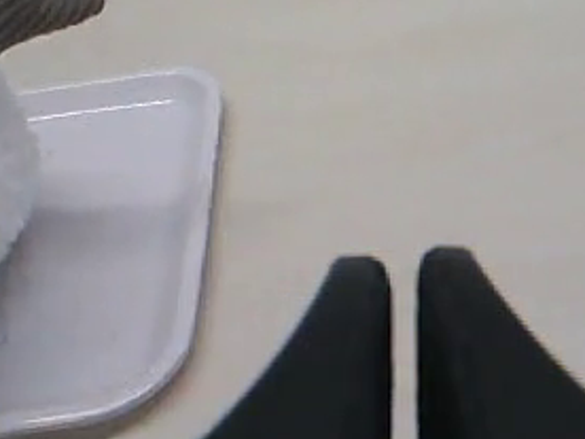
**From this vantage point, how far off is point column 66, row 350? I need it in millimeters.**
379 millimeters

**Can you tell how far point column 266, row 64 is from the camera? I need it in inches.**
19.4 inches

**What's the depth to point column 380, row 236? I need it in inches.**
15.4 inches

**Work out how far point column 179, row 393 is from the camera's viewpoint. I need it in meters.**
0.356 meters

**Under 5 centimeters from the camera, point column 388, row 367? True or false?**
false

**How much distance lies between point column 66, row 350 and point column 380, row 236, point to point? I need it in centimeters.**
11.8 centimeters

